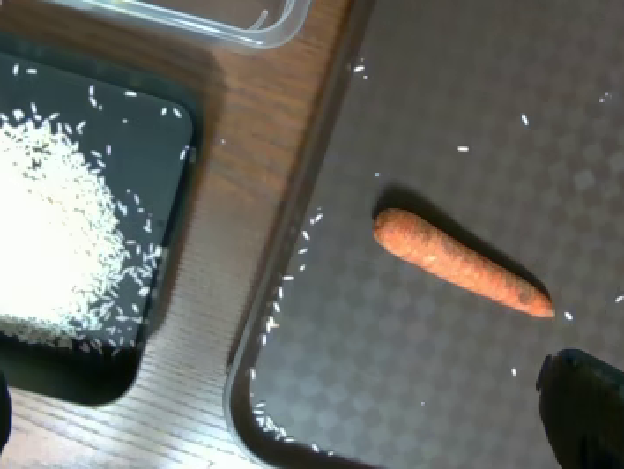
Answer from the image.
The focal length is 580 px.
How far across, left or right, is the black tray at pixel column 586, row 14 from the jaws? Right 0.197 m
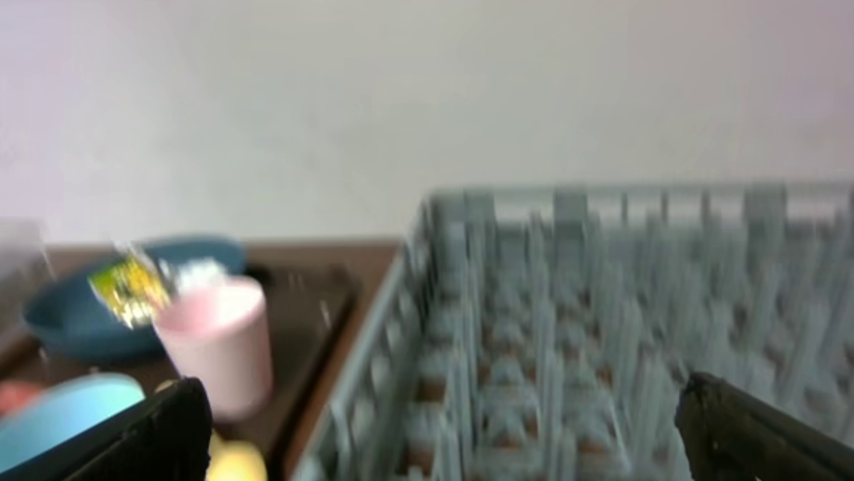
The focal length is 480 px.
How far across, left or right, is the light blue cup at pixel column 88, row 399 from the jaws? Left 0.206 m
